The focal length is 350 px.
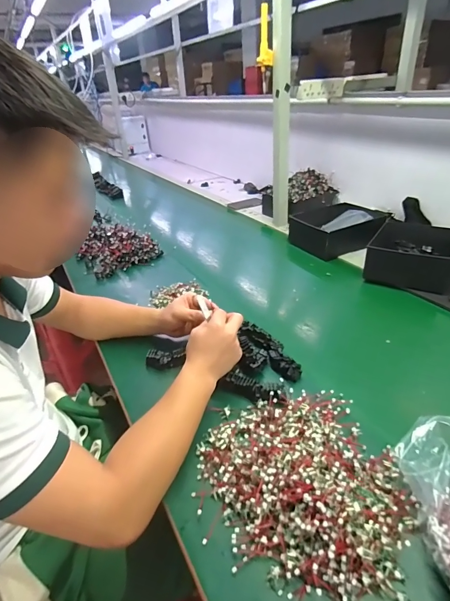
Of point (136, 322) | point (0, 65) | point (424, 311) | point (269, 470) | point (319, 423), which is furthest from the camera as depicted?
point (424, 311)

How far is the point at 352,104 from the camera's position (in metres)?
1.205

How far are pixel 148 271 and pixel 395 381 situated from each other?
2.394 feet

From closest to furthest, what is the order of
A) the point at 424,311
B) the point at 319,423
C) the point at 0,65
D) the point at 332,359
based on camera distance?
the point at 0,65 < the point at 319,423 < the point at 424,311 < the point at 332,359

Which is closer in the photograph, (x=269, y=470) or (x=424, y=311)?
(x=269, y=470)

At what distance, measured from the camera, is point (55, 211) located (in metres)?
0.433

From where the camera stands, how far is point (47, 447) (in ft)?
1.252

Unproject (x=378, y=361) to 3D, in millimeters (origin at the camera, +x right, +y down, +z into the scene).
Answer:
(391, 156, 899)

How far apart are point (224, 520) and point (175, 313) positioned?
353 millimetres

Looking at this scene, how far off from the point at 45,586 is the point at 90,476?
23.3 centimetres

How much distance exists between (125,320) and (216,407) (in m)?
0.274

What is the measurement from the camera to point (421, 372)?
0.803 meters

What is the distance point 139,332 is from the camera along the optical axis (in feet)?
2.373

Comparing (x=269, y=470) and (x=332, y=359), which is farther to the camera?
(x=332, y=359)

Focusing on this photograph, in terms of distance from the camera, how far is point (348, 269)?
97.4 cm

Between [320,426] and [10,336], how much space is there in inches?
17.20

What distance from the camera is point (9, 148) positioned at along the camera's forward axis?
0.357 metres

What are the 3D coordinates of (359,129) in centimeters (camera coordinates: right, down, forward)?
(46.3, -58.9, 122.8)

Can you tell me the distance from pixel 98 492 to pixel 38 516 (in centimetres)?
6.1

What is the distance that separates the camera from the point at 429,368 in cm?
78.9

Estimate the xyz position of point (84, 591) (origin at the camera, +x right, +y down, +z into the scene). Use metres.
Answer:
(-0.212, 0.439, 0.529)

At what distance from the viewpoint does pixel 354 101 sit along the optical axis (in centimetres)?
119.5

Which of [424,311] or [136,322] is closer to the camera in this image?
[136,322]
